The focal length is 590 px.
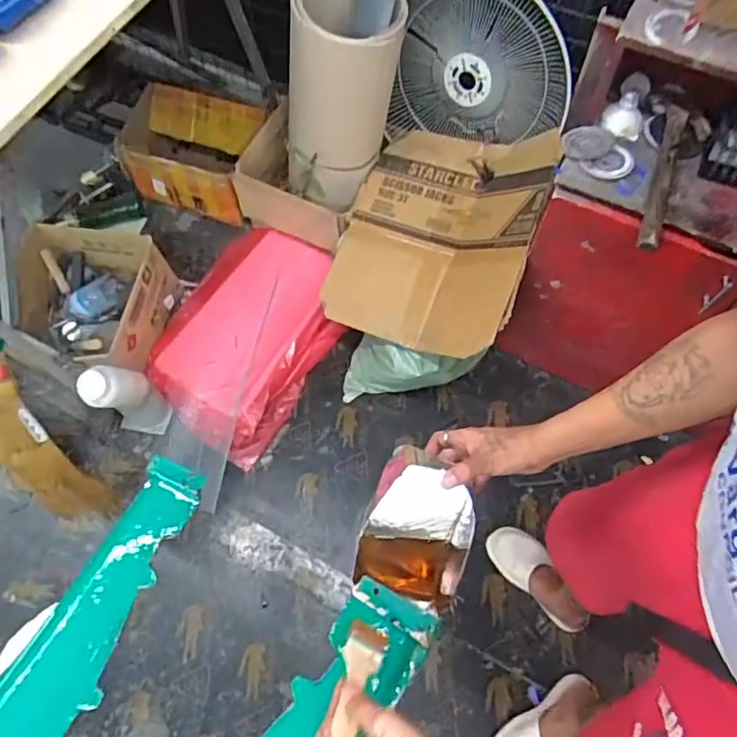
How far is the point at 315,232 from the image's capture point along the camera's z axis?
1637mm

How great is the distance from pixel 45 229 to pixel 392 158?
36.58 inches

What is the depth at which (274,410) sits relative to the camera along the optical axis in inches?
60.97

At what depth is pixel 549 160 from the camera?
4.247 feet

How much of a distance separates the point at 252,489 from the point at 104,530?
15.42 inches

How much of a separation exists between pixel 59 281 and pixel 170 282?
29.0 cm

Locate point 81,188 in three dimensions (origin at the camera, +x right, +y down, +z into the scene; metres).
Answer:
(-0.850, -0.534, 1.754)

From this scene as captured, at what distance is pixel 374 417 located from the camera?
1554mm

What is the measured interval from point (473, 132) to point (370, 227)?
0.351 m

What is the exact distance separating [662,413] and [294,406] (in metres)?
1.112

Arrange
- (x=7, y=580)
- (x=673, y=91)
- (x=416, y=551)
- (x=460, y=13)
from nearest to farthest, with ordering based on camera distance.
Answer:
(x=416, y=551), (x=673, y=91), (x=460, y=13), (x=7, y=580)

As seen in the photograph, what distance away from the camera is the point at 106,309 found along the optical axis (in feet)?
5.326

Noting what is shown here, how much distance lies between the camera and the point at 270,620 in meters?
1.391

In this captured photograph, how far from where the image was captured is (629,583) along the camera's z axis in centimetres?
69.9

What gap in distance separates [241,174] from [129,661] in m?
1.216

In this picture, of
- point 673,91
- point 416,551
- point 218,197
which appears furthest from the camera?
point 218,197

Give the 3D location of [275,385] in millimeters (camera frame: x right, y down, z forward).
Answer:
(-244, 46, 1557)

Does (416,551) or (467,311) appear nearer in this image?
(416,551)

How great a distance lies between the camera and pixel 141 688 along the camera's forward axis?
131.3cm

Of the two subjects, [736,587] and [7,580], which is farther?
[7,580]

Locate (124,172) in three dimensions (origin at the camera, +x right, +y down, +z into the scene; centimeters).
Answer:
(-74.0, -59.6, 179.8)

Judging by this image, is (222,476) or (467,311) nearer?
(467,311)

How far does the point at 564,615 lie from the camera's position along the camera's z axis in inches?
49.70
